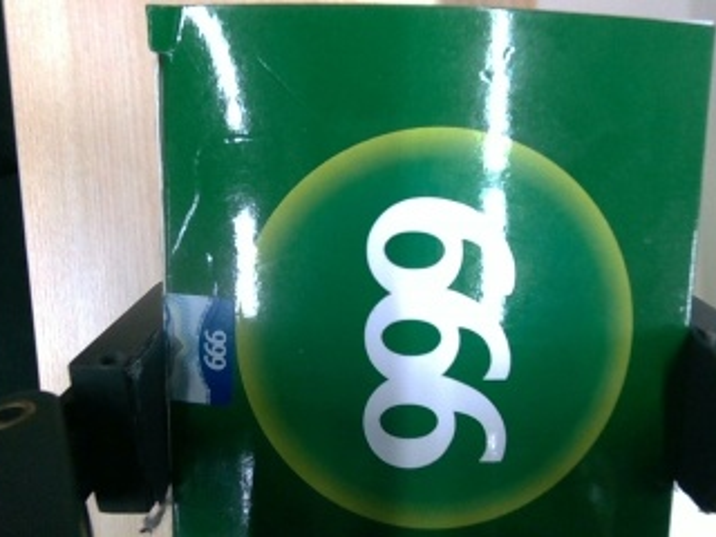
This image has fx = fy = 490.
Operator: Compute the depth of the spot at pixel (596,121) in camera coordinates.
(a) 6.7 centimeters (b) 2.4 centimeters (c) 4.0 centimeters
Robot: a
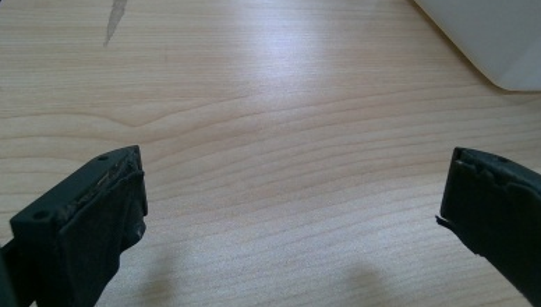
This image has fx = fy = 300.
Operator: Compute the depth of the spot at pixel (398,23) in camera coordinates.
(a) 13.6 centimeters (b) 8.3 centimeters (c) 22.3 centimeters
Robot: c
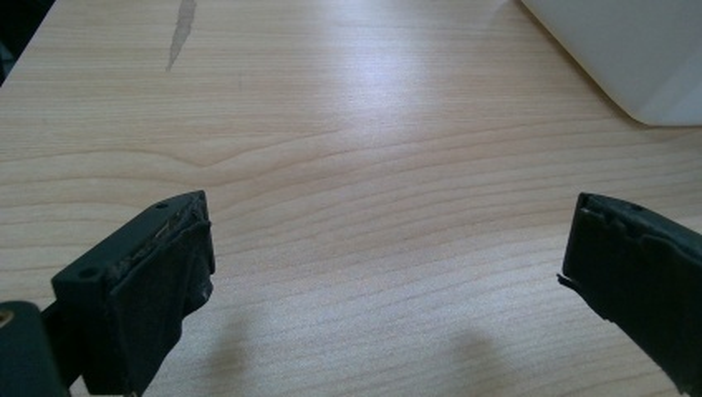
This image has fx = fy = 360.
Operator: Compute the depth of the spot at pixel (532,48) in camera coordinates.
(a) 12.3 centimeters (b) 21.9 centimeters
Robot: b
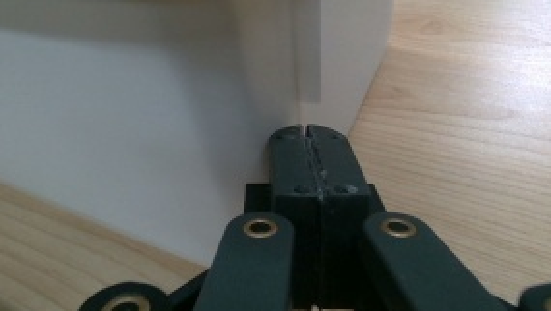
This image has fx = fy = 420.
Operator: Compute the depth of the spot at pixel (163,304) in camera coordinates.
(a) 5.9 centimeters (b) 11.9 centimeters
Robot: a
